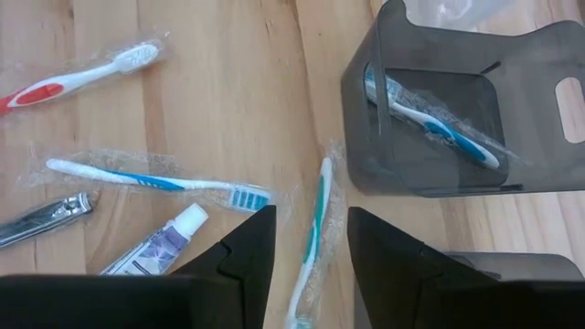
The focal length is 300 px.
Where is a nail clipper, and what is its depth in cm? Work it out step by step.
Pixel: (46, 217)
Endpoints: (40, 209), (48, 230)
Apparent span = √((48 - 40)² + (230 - 209)²) = 22 px
Actual span ≈ 1.5 cm
Depth = focal length × actual span / apparent span = 300 × 1.5 / 22 = 20.5 cm
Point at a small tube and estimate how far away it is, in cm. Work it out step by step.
Pixel: (161, 247)
Endpoints: (149, 237), (170, 265)
Apparent span = √((170 - 149)² + (265 - 237)²) = 35 px
Actual span ≈ 2.4 cm
Depth = focal length × actual span / apparent span = 300 × 2.4 / 35 = 20.6 cm
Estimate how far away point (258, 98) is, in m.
0.253
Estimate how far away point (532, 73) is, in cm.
28.1
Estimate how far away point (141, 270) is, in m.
0.200
